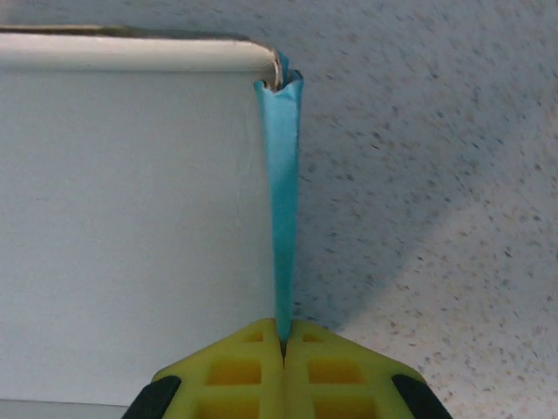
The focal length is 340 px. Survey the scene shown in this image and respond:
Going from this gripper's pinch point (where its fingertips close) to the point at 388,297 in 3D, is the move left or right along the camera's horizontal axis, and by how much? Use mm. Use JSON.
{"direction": "right", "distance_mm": 46}

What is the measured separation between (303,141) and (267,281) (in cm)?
6.7

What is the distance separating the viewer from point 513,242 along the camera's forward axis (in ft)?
0.51

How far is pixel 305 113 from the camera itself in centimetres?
16.3

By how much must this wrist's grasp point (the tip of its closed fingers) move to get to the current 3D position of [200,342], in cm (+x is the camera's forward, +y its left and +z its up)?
(5.0, 3.5, -2.0)

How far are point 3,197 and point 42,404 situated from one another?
0.09 metres

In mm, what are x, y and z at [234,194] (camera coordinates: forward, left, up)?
(154, 20, 8)

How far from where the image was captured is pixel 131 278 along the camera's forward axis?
0.481 ft

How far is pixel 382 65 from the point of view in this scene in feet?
0.55

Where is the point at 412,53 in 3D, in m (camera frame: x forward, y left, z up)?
(0.169, -0.066, 0.079)

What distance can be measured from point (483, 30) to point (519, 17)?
0.02m

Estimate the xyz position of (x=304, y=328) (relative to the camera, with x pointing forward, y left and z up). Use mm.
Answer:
(84, -6, -29)

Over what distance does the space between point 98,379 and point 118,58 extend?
0.470ft

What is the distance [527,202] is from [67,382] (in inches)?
8.58

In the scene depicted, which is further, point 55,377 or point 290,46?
point 290,46

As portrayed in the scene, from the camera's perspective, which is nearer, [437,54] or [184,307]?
[184,307]

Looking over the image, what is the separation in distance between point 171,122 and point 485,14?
0.547ft

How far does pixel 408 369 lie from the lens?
0.213 ft

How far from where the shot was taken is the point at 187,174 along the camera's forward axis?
154 millimetres

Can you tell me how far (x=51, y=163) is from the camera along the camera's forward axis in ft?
0.51

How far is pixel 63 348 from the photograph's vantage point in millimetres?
142

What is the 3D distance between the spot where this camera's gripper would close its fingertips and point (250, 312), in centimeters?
5.4

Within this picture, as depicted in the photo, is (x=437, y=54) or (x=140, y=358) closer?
(x=140, y=358)

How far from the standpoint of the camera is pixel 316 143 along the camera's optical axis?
161mm

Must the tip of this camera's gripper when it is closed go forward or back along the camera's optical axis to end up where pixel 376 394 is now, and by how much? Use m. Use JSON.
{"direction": "back", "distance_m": 0.035}
